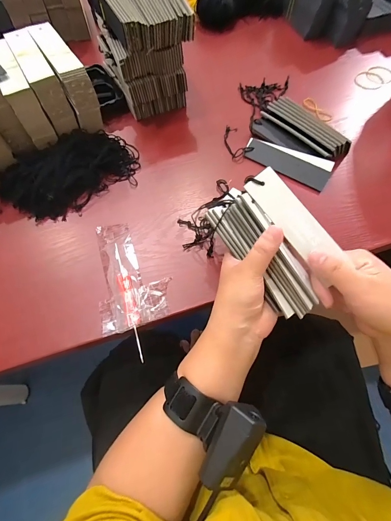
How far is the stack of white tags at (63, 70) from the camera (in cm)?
40.6
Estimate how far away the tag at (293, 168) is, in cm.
39.7
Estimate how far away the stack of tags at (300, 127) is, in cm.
41.4
